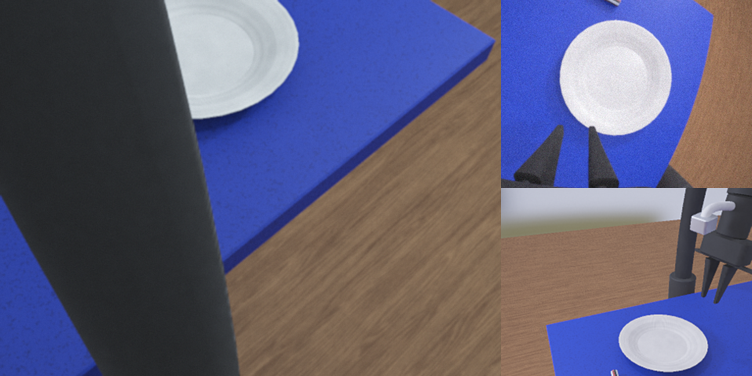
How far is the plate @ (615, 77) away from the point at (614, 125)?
approx. 8.3 centimeters

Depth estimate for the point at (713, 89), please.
approx. 152.4 centimeters

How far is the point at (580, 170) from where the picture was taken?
approx. 28.6 centimeters

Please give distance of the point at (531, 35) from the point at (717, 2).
approx. 196.1 centimeters

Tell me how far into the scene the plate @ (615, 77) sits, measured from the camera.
approx. 28.2 centimeters

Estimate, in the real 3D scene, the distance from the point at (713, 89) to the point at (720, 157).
approx. 88.6 centimeters

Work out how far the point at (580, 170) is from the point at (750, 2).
approx. 283.9 centimeters

